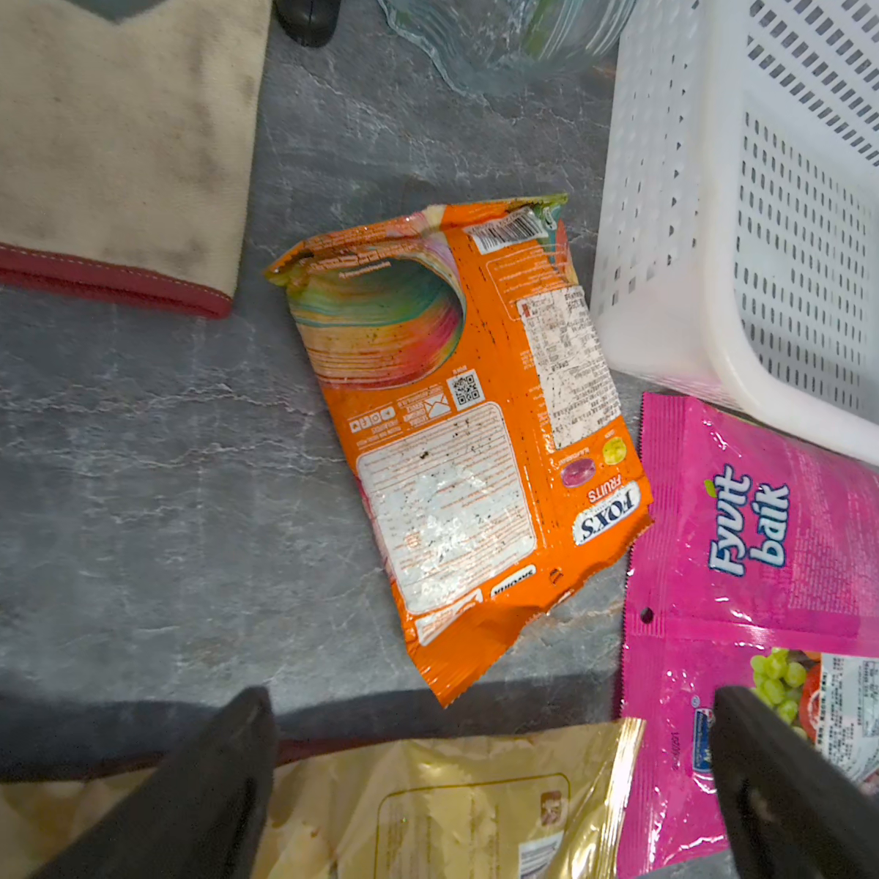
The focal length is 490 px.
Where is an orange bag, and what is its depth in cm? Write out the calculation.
Pixel: (439, 309)
Opposite edges: (408, 216), (554, 604)
Span in pixels = √((554 − 408)² + (604 − 216)²) = 415 px
Physical span ≈ 15.8 cm
Distance from the camera = focal length × physical span ÷ span in pixels = 490 × 15.8 ÷ 415 = 18.7 cm
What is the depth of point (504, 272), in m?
0.198
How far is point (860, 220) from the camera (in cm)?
38.5
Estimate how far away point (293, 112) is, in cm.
18.8
